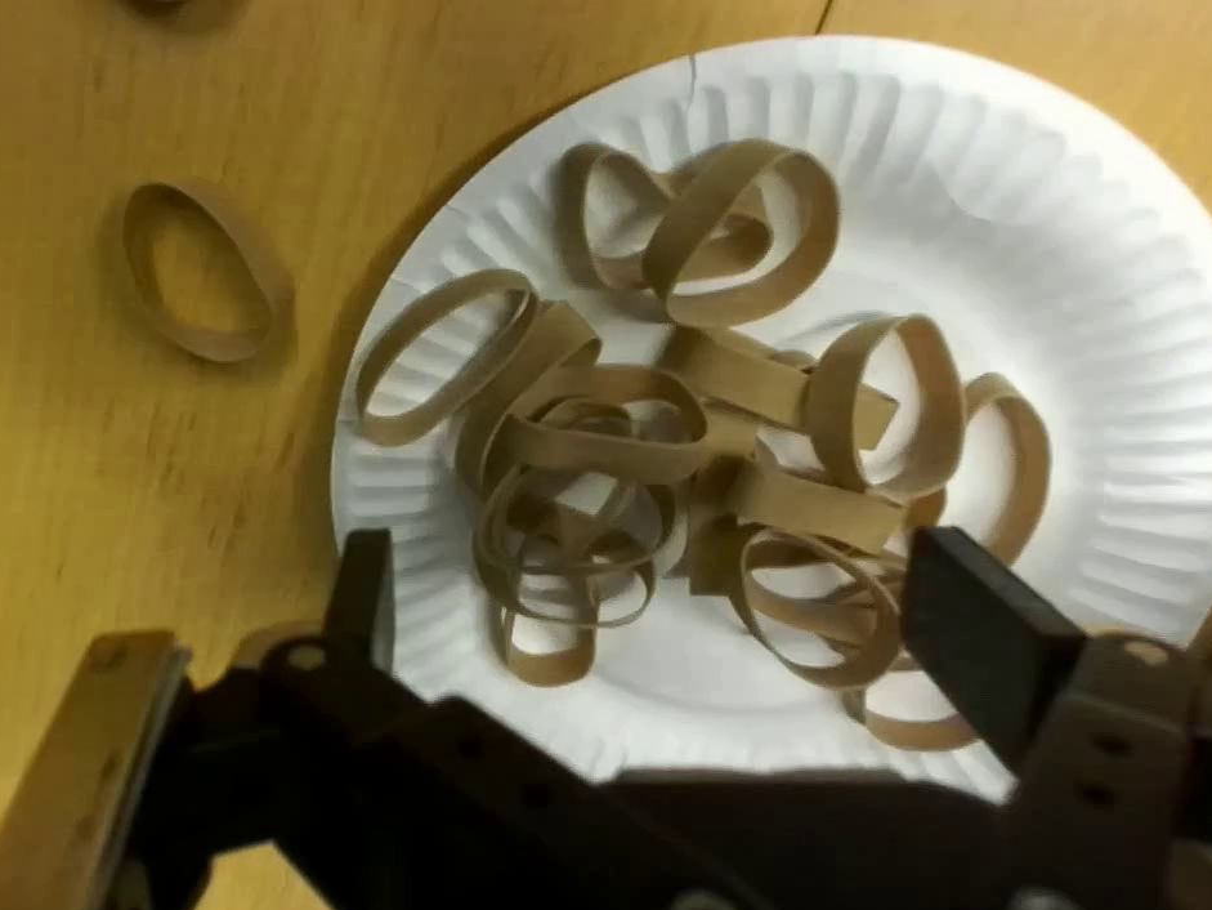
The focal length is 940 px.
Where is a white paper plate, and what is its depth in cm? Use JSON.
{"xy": [1027, 230], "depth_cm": 21.6}
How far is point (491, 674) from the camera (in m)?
0.28
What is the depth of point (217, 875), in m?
0.34
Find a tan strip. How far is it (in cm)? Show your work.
Location: (224, 346)
Opposite edges: (129, 199), (269, 339)
Size in pixels = √((269 - 129)² + (339 - 199)²) = 198 px
Actual size ≈ 4.8 cm
Distance from the camera = focal length · actual size / size in pixels = 940 · 4.8 / 198 = 22.8 cm
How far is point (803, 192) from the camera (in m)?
0.21
